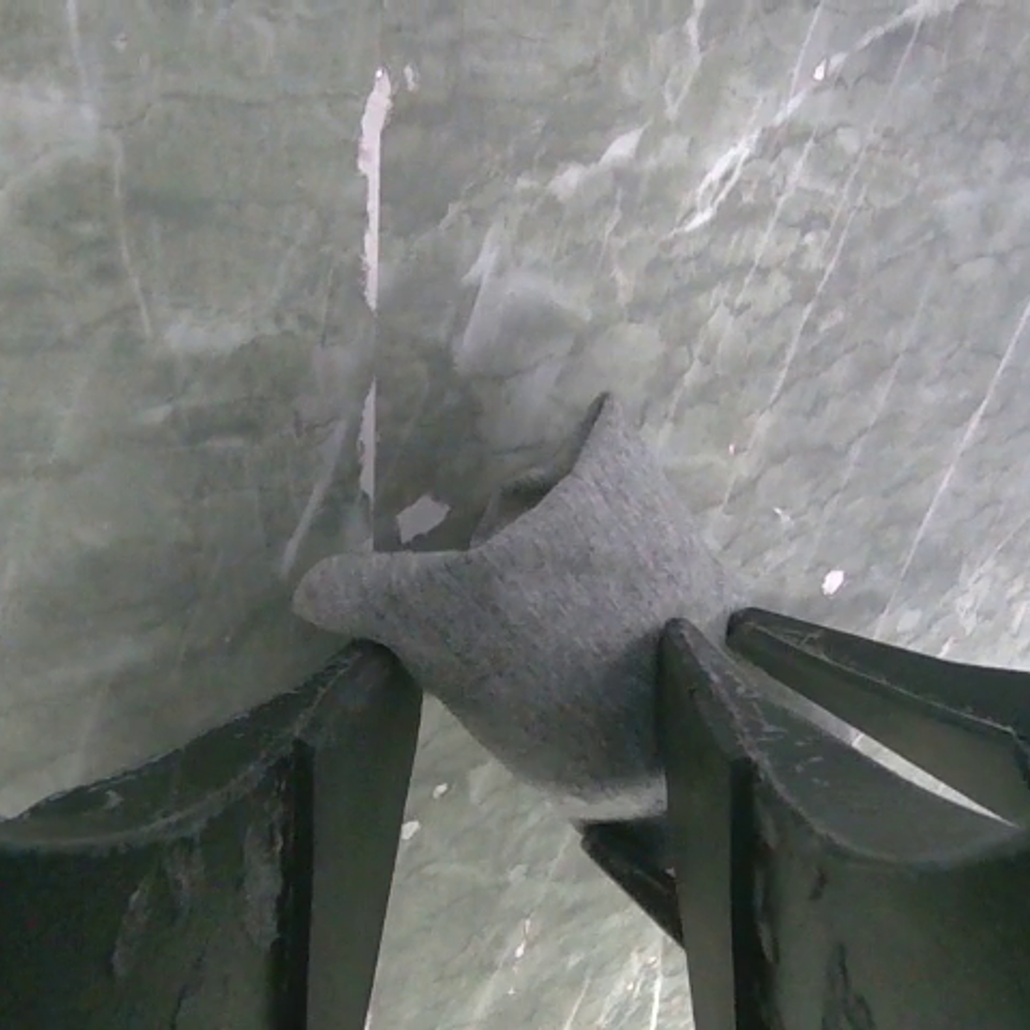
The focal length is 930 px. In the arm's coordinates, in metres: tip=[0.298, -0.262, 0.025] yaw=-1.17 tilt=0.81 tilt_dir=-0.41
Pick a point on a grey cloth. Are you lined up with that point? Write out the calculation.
Grey cloth: pixel (518, 621)
Where the gripper would land if it went straight down: (532, 629)
Offset right in the picture ≈ -0.011 m
Offset up in the picture ≈ 0.010 m
Picture right, in the arm's axes = (cos(yaw), sin(yaw)) = (cos(-1.17), sin(-1.17)) = (0.390, -0.921)
Picture up, in the arm's axes = (-sin(yaw), cos(yaw)) = (0.921, 0.390)
Move = offset right · picture right + offset up · picture up = -0.011 · (0.390, -0.921) + 0.010 · (0.921, 0.390) = (0.005, 0.014) m
New position = tip + move = (0.298, -0.262) + (0.005, 0.014) = (0.303, -0.248) m
Distance to move = √(0.005² + 0.014²) = 0.015 m
Lined up (within 0.02 m)? 0.015 < 0.02, so yes
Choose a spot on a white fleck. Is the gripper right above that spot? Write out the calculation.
White fleck: pixel (417, 520)
Where the gripper would land if it went straight down: (532, 629)
Offset right in the picture ≈ -0.012 m
Offset up in the picture ≈ 0.017 m
Picture right, in the arm's axes = (cos(yaw), sin(yaw)) = (cos(-1.17), sin(-1.17)) = (0.390, -0.921)
Picture up, in the arm's axes = (-sin(yaw), cos(yaw)) = (0.921, 0.390)
Move = offset right · picture right + offset up · picture up = -0.012 · (0.390, -0.921) + 0.017 · (0.921, 0.390) = (0.011, 0.018) m
New position = tip + move = (0.298, -0.262) + (0.011, 0.018) = (0.309, -0.244) m
Distance to move = √(0.011² + 0.018²) = 0.021 m
Lined up (within 0.02 m)? 0.021 ≥ 0.02, so no
